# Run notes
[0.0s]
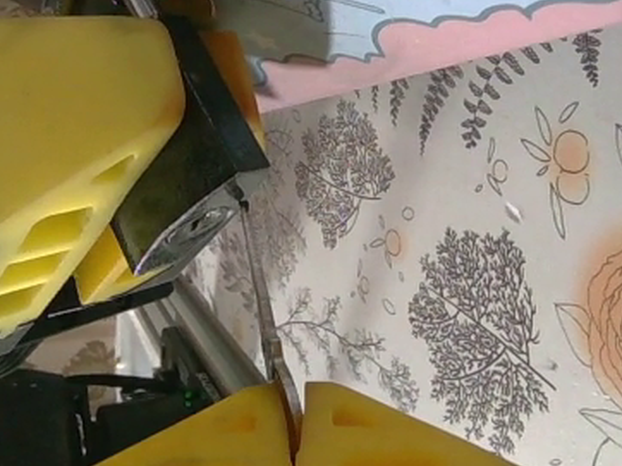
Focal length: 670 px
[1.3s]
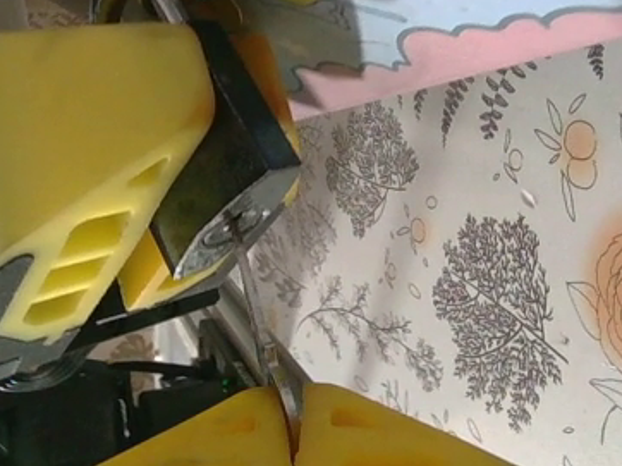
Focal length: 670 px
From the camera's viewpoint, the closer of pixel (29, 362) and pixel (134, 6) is pixel (134, 6).
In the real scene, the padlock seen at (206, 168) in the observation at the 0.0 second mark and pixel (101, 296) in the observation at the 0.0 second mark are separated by 5.6 cm, point to point.
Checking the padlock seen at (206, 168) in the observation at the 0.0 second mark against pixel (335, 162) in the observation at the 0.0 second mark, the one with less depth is the padlock seen at (206, 168) in the observation at the 0.0 second mark.
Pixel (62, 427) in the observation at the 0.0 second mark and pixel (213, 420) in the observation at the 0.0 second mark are 30.9 cm apart.
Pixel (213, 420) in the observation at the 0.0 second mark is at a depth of 8.2 cm.
